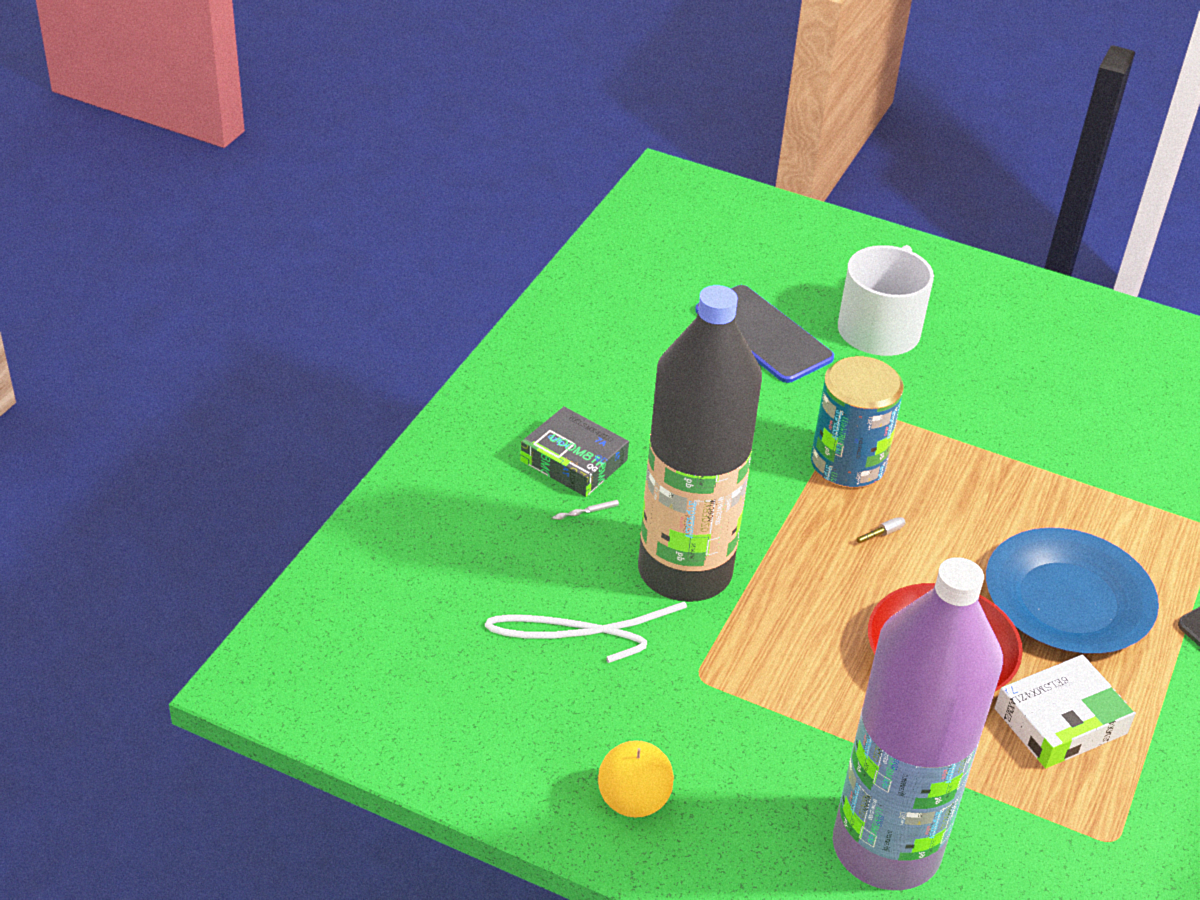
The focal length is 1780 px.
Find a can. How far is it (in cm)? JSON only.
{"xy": [856, 421], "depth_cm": 166.4}
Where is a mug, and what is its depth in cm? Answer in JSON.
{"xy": [885, 313], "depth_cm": 184.2}
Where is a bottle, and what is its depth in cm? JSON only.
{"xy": [918, 733], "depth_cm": 126.2}
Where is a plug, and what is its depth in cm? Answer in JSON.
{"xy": [883, 529], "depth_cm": 167.3}
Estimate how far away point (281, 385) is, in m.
2.729
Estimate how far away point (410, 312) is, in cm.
287.8
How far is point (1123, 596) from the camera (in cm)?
162.7
